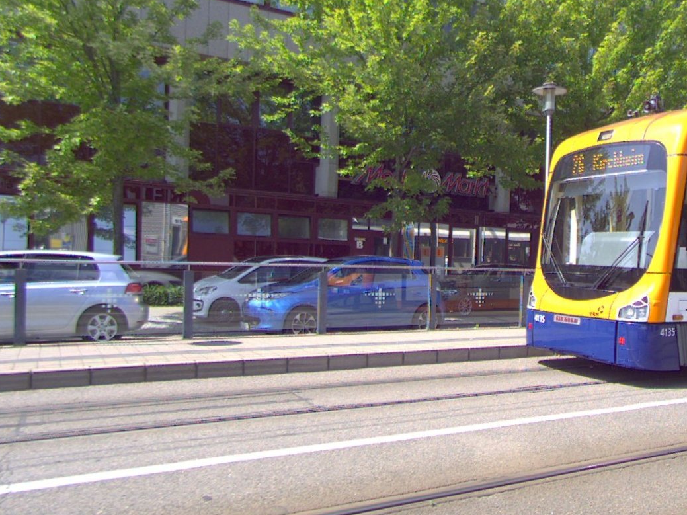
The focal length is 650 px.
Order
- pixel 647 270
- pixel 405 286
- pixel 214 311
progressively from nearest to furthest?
pixel 647 270 < pixel 405 286 < pixel 214 311

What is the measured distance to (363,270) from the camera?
12369 millimetres

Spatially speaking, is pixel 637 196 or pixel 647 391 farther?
pixel 637 196

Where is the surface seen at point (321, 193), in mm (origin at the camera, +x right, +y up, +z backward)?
(-647, 1910, -20659)

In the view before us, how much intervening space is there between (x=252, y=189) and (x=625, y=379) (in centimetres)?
1460

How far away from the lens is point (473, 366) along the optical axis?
7.61 metres

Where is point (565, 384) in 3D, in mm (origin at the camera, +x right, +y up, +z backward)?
(2318, -1272, -6524)

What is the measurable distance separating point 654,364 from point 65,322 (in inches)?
337

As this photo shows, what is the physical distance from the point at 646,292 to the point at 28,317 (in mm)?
8719

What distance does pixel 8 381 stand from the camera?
6487mm

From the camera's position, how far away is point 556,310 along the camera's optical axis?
8316 millimetres

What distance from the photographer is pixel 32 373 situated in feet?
21.7

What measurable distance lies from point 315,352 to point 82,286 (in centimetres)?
472

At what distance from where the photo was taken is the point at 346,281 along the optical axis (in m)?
12.2

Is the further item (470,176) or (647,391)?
(470,176)

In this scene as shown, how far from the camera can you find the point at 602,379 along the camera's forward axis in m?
6.80

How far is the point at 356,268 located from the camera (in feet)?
41.2

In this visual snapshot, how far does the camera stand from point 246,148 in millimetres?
22730

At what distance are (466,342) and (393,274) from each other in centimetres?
428

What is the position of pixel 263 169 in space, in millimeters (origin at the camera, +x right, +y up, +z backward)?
(-2664, 2887, -22987)

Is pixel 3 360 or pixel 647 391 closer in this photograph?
pixel 647 391

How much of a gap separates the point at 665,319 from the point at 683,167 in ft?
5.50

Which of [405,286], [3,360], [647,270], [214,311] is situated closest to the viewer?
[3,360]
